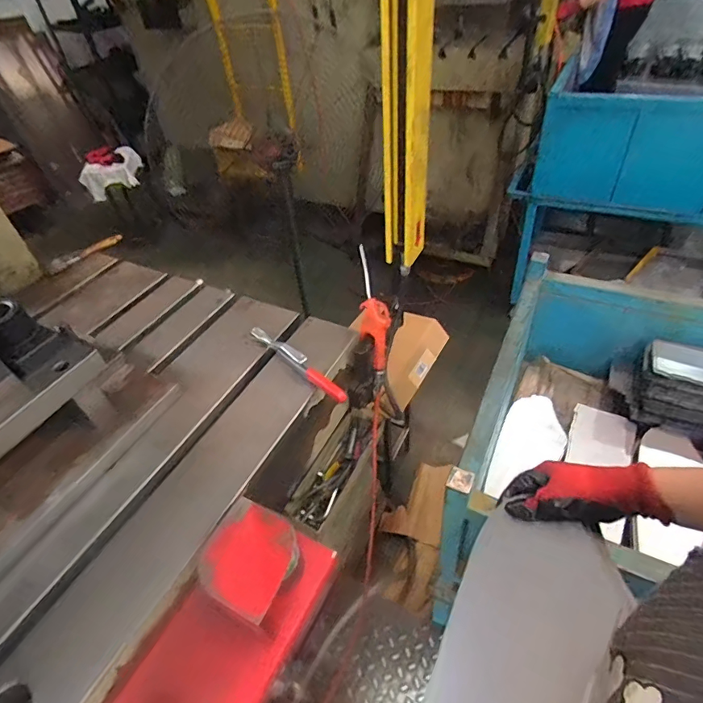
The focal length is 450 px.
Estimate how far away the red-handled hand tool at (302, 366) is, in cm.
80.1
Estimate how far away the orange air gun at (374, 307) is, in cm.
86.2
